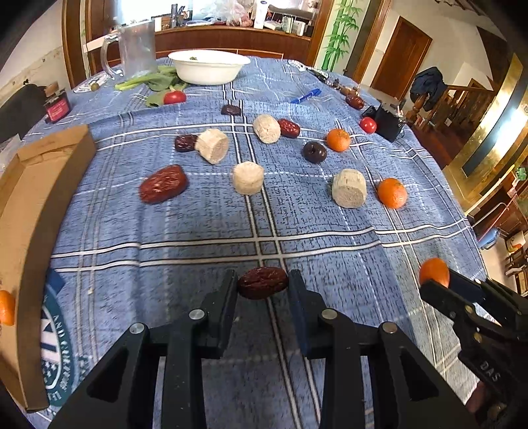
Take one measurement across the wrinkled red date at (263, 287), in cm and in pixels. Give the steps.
Real size ~ 2.0 cm
Edges: (263, 266), (263, 299)
Apparent size = 299 - 266 = 33 px
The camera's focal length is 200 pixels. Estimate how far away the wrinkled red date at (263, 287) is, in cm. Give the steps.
Depth = focal length * real size / apparent size = 200 * 2.0 / 33 = 12.1 cm
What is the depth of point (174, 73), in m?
0.29
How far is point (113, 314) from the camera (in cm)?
10.3
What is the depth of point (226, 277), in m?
0.11
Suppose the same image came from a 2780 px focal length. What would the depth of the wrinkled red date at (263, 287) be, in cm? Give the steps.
Depth = focal length * real size / apparent size = 2780 * 2.0 / 33 = 168.5 cm
